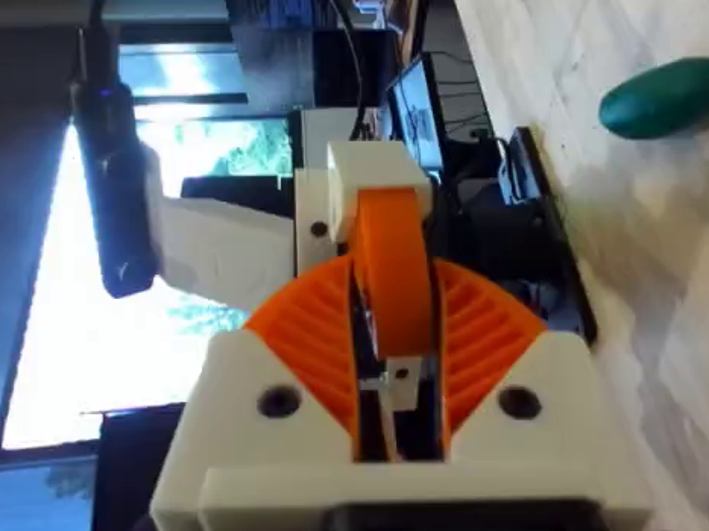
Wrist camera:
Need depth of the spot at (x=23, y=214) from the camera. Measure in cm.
267 cm
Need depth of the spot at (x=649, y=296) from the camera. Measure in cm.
31 cm
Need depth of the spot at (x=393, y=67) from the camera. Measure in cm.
171 cm
